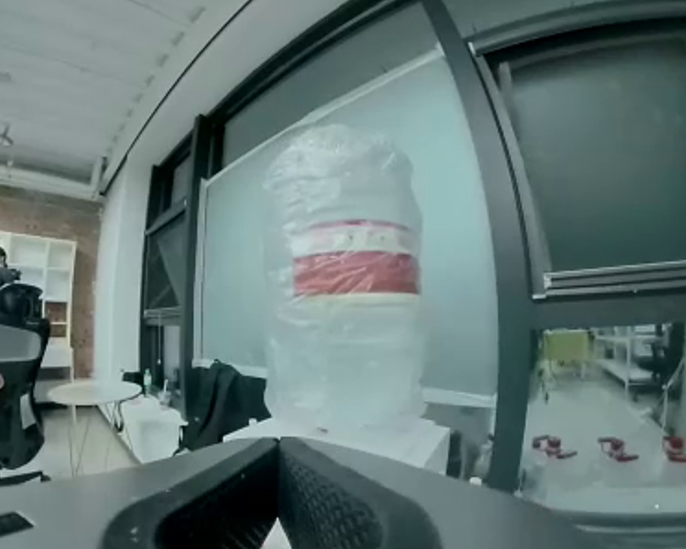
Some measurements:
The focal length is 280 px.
Which lies at the greater depth: the bottle at (345, 301) or point (113, 67)?
=> point (113, 67)
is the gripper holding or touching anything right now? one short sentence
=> No, the gripper doesn't appear to be holding or touching anything.
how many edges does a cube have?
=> 12 edges
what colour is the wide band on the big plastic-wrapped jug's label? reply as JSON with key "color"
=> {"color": "red"}
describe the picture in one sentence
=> A large plastic-wrapped water jug stands on a white surface in front of dark-framed windows, in an office-like room with a round table and white shelves off to the left.
Say the depth of point (450, 398).
=> approx. 795 mm
